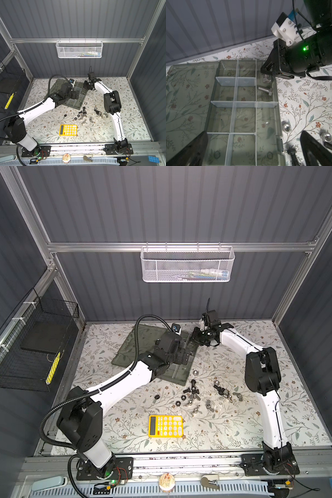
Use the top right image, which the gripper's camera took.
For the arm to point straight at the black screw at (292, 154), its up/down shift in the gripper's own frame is 17.1 cm down.
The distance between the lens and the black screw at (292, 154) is 23.8 cm.
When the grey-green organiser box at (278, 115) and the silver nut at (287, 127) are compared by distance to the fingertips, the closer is the grey-green organiser box.
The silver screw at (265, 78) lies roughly 26.5 cm from the fingertips.
